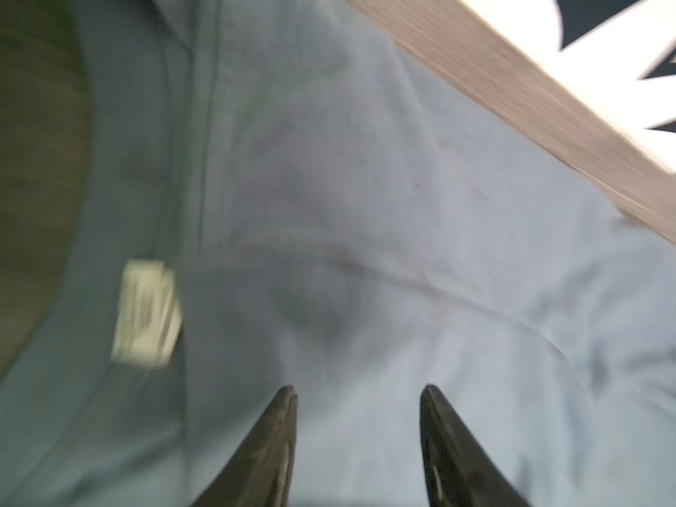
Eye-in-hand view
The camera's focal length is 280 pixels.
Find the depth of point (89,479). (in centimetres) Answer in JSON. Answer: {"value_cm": 9.4}
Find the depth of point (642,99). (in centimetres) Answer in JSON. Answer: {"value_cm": 22.1}
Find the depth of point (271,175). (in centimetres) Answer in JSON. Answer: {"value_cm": 11.0}
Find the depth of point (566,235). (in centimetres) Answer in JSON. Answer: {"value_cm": 17.1}
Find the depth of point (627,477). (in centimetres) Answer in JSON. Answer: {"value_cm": 18.9}
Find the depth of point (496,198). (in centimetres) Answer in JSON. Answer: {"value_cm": 15.0}
